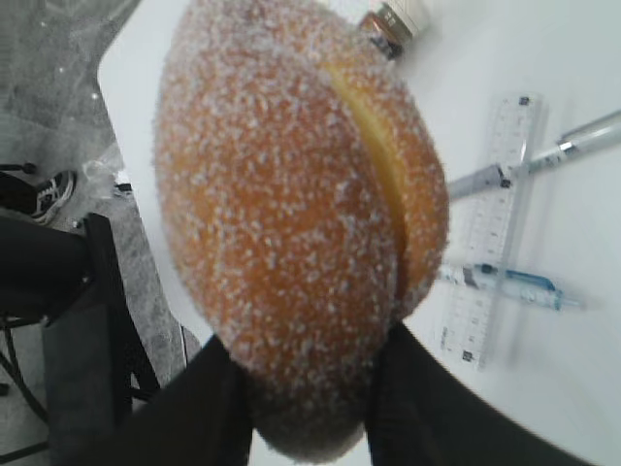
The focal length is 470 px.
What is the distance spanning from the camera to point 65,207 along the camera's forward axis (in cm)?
198.8

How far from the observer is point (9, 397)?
7.353 feet

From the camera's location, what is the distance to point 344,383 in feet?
0.279

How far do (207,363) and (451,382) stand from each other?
4.3 cm

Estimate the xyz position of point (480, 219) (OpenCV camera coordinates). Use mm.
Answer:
(101, 3, 286)

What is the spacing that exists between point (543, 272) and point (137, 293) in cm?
157.7

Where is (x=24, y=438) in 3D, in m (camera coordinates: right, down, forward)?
(-1.248, 0.970, 2.074)

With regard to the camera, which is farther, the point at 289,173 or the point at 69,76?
the point at 69,76

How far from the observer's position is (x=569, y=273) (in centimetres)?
25.7

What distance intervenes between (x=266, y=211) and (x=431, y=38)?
0.306m

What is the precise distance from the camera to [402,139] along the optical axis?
0.084m

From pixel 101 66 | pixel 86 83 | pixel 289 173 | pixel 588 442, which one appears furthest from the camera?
pixel 86 83

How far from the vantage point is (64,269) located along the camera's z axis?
48.6 centimetres

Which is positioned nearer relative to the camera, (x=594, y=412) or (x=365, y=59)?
(x=365, y=59)

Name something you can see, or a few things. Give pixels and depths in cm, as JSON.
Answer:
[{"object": "black stand", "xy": [68, 321], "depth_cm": 50.8}, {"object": "black-and-white shoe", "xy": [48, 190], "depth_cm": 206.8}]

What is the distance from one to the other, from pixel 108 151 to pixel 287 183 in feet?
6.285

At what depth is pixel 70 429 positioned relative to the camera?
0.525 m

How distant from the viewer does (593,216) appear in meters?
0.256
